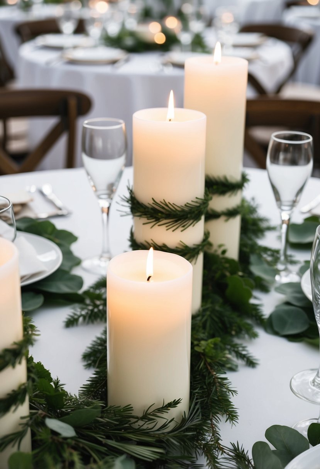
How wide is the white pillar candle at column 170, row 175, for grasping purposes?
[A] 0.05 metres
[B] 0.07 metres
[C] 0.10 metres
B
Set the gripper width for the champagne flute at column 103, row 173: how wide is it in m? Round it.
0.04 metres
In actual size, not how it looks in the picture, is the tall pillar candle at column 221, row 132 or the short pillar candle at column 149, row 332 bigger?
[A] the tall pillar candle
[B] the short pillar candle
A
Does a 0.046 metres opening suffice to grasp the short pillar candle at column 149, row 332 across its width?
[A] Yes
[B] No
B
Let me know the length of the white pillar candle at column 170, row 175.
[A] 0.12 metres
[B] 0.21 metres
B
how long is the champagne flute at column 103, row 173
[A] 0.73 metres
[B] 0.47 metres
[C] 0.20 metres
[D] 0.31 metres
C
